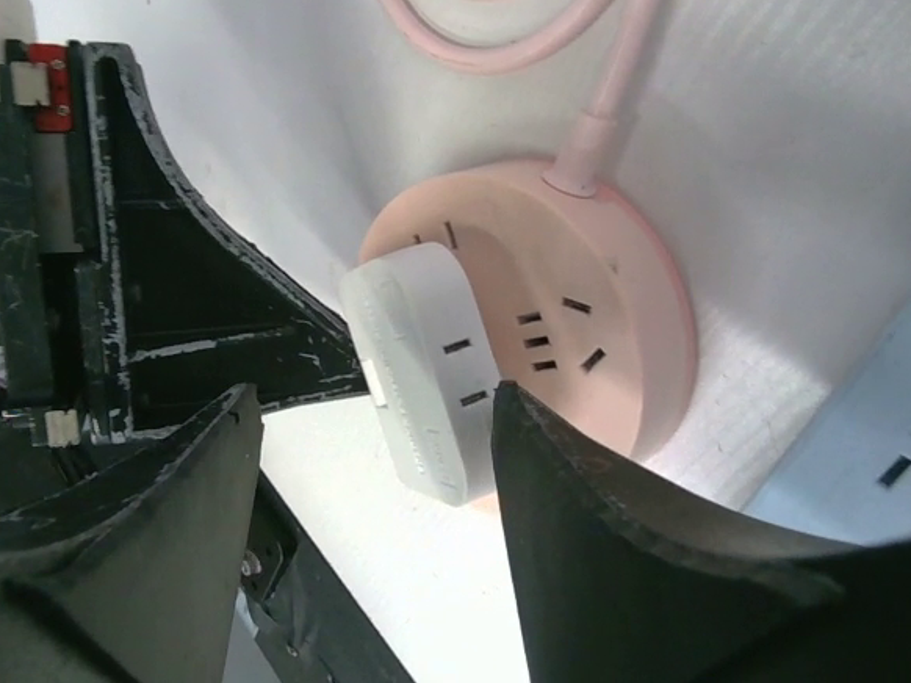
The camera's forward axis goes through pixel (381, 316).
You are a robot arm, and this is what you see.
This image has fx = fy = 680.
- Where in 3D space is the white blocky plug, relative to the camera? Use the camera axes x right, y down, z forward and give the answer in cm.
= (1.1, 1.9, 16.4)
